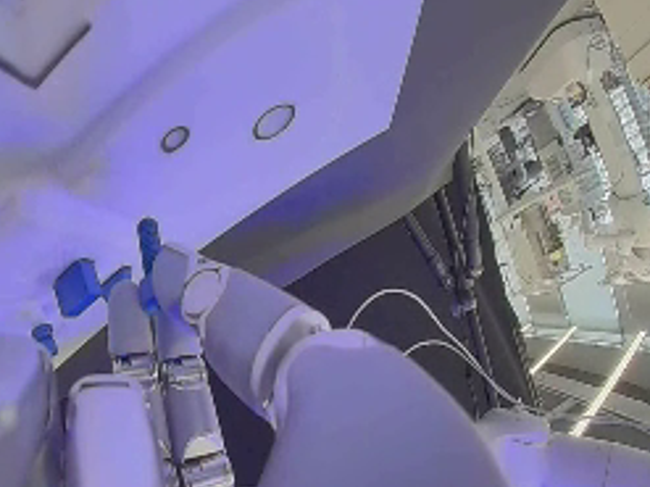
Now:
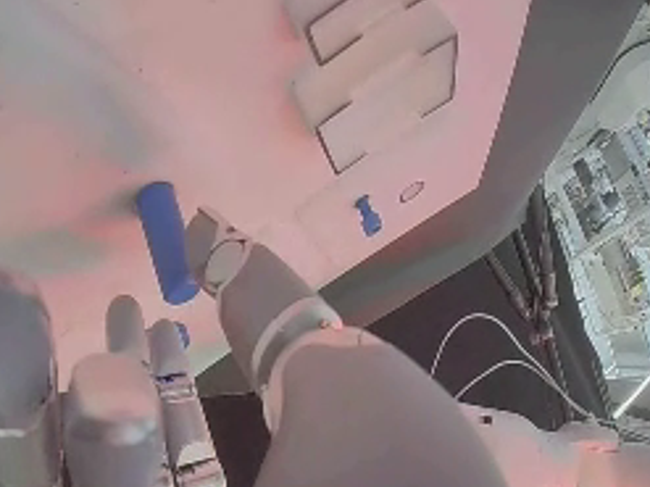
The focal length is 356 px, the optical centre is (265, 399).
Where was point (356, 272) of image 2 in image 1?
[227, 243]
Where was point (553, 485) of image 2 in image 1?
out of view
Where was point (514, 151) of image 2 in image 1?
[444, 82]
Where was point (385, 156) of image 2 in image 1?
[201, 52]
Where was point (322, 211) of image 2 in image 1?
[111, 164]
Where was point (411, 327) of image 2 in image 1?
[319, 298]
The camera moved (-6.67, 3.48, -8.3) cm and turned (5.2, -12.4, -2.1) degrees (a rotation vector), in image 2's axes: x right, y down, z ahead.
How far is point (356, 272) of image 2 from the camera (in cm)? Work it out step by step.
Same point in image 1: (227, 243)
Lens distortion: too large to triangulate
Depth: about 37.9 cm
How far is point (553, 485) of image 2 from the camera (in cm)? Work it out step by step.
Same point in image 1: out of view, so can't triangulate
Depth: about 38.9 cm
